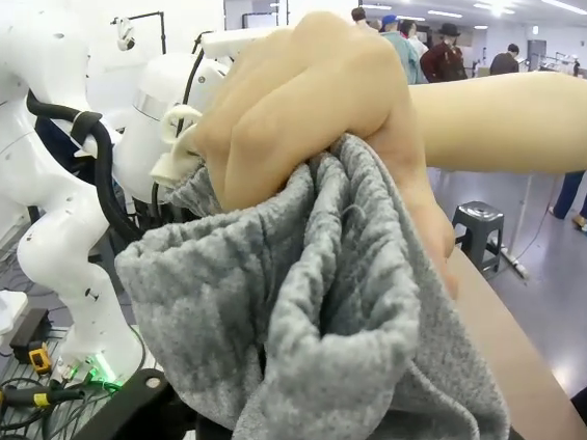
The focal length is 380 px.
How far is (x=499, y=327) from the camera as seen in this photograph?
63.0cm

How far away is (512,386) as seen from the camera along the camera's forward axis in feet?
1.65

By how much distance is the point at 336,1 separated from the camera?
152.17 inches

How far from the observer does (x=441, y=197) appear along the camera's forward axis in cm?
327.8

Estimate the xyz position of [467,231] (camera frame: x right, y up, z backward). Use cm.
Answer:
(112.8, -7.9, -227.5)

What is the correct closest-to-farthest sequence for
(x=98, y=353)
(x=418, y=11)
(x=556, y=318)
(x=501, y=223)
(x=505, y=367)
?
(x=505, y=367) < (x=98, y=353) < (x=556, y=318) < (x=501, y=223) < (x=418, y=11)

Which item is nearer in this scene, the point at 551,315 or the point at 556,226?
the point at 551,315

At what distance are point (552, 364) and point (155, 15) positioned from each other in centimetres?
307.3

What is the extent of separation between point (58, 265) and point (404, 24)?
4.24 meters

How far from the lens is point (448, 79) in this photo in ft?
11.37

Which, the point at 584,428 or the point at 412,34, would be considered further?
the point at 412,34

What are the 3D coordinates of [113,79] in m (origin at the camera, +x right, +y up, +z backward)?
(-1.208, 0.940, -2.208)

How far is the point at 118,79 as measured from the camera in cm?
221.2

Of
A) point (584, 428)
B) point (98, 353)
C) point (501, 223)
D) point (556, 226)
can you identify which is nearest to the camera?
point (584, 428)

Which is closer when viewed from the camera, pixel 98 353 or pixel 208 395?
pixel 208 395

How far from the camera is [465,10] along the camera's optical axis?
4819mm

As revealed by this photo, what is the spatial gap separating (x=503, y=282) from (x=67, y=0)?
3.89m

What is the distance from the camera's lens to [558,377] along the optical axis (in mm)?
1416

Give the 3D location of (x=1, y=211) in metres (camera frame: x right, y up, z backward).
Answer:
(-2.503, 0.070, -2.541)

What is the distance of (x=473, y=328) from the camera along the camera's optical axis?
640 mm

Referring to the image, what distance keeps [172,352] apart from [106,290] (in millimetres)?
671

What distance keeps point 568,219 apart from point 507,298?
1567mm

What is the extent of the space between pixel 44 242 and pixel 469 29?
624.2 cm
